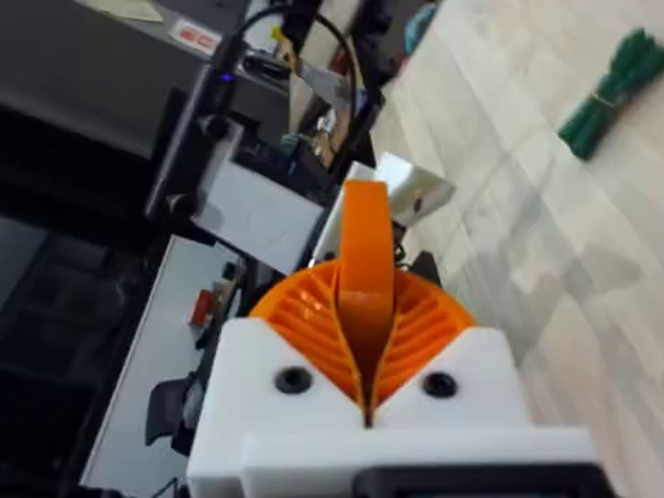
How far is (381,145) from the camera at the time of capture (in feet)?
2.878

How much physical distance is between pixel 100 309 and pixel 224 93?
10.292 feet

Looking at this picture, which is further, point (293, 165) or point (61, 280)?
point (61, 280)

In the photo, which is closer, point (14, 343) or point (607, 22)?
point (607, 22)

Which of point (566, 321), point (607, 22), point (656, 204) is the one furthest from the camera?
point (607, 22)

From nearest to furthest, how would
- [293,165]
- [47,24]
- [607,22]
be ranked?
[607,22]
[293,165]
[47,24]

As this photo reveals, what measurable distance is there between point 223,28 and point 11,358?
89.71 inches

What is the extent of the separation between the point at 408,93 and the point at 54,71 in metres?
2.831

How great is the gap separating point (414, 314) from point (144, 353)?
2.366 meters

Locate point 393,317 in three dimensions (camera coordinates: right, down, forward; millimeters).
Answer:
(21, 23, 170)

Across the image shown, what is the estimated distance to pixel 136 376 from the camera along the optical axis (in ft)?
7.408

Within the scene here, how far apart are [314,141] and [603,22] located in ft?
4.457

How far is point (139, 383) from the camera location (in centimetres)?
224.4

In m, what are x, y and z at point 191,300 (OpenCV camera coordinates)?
(-0.691, 0.256, 2.539)

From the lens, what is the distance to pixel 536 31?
54.3 cm

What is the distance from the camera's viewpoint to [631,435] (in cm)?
30.0

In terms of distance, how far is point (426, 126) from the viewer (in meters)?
0.728

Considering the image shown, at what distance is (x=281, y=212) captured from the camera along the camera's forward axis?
0.371m

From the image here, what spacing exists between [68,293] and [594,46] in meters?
3.306

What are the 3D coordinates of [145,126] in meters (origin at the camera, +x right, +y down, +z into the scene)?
(-1.155, -0.764, 3.196)

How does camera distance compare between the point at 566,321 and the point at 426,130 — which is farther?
the point at 426,130

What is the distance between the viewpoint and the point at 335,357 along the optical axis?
0.154 meters

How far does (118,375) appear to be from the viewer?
2270 mm
